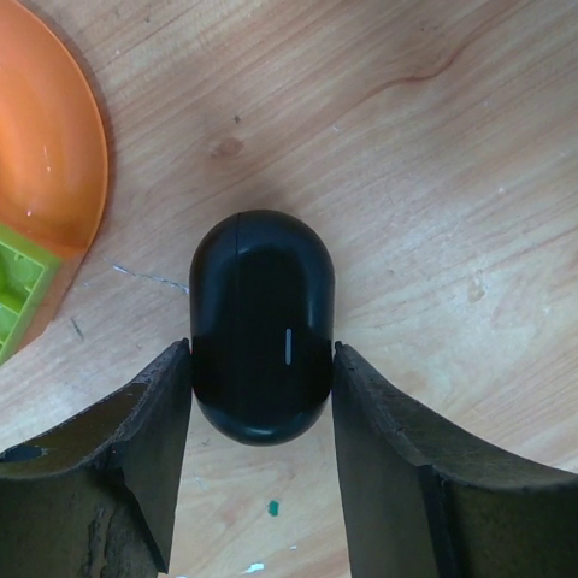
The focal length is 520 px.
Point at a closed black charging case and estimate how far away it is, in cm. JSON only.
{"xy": [261, 289], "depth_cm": 13.3}
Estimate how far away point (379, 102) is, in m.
0.143
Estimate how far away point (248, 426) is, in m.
0.137
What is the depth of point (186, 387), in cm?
13.4
